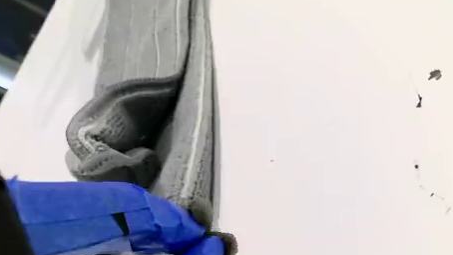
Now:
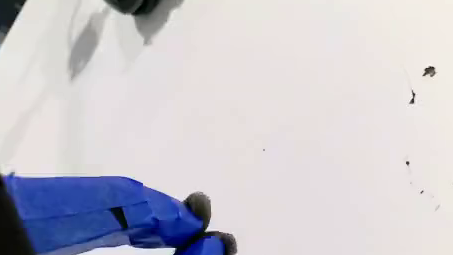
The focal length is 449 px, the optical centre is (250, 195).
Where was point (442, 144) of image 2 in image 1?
[450, 145]
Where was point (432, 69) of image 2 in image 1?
[438, 72]
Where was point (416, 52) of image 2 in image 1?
[419, 56]
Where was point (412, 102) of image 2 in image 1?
[418, 106]
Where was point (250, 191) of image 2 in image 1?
[259, 202]
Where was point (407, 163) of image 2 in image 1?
[416, 167]
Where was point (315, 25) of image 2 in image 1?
[319, 36]
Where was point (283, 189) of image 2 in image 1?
[292, 198]
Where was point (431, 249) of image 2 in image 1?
[443, 252]
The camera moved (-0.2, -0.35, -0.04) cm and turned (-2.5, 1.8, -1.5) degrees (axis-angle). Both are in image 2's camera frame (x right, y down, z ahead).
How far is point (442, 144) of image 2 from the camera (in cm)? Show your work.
Match in image 1: (450, 145)
Lens distortion: small
Corrected for the turn = (450, 145) rotated by (2.5, -1.8, 1.5) degrees = (436, 131)
Parallax in y = 131 − 144 = -13 px
Pixels from centre = 131 − 195 = -64 px
Depth = (focal length × move down − pixels from centre × move ahead) ÷ parallax = (449 × (-0.35) − (-64) × (-0.04)) ÷ (-13) = (-157.15 − 2.56) ÷ (-13) = -159.71 ÷ (-13) = 12.3 cm
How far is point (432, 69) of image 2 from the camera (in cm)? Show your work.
Match in image 1: (438, 72)
Lens distortion: small
Corrected for the turn = (438, 72) rotated by (2.5, -1.8, 1.5) degrees = (427, 57)
Parallax in y = 57 − 69 = -12 px
Pixels from centre = 57 − 195 = -138 px
Depth = (focal length × move down − pixels from centre × move ahead) ÷ parallax = (449 × (-0.35) − (-138) × (-0.04)) ÷ (-12) = (-157.15 − 5.52) ÷ (-12) = -162.67 ÷ (-12) = 13.6 cm
